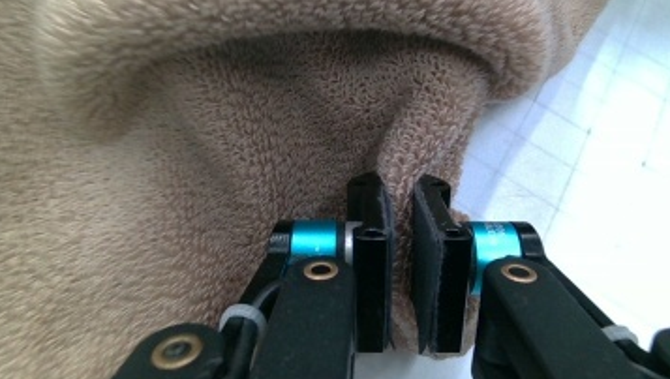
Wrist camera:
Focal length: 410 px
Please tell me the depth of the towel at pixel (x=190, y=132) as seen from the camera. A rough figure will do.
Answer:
12 cm
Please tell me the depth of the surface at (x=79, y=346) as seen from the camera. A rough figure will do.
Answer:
10 cm
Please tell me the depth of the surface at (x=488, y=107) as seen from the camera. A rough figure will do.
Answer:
16 cm
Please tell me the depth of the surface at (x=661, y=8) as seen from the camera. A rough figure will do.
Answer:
19 cm
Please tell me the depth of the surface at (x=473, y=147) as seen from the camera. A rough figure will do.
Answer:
15 cm
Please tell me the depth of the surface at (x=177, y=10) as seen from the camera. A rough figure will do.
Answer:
9 cm
